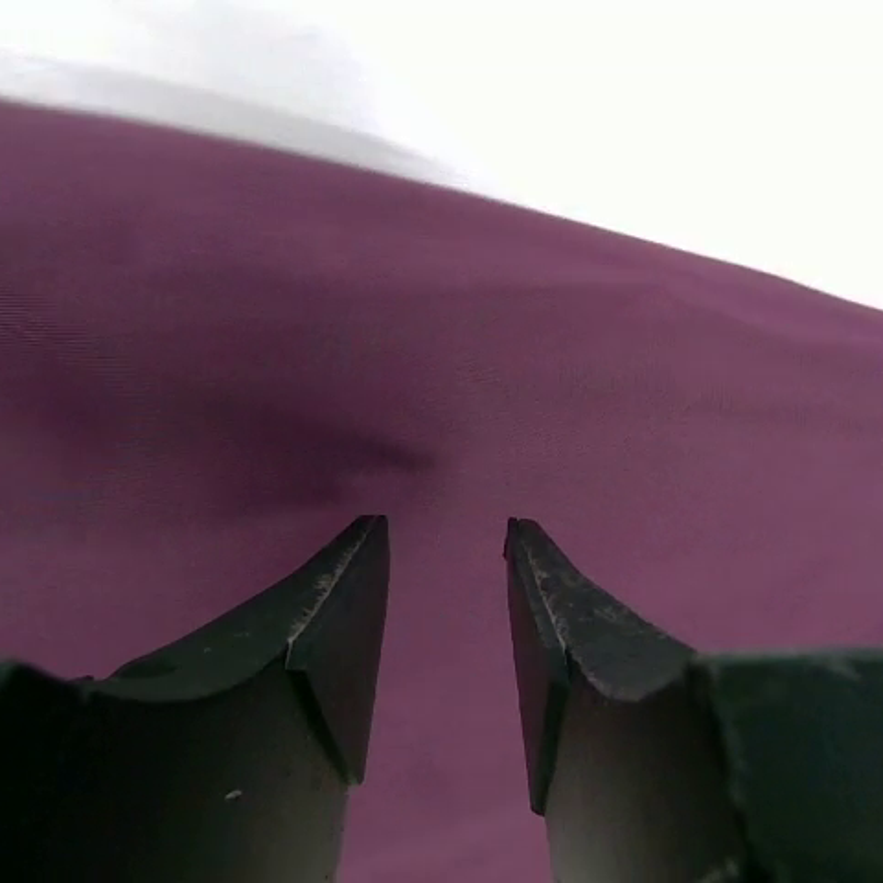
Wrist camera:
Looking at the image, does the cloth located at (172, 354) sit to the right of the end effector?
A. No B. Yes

A

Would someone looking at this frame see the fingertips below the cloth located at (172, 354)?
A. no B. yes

B

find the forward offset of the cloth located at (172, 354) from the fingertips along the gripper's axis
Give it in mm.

6 mm

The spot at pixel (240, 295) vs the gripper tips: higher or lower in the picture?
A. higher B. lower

A

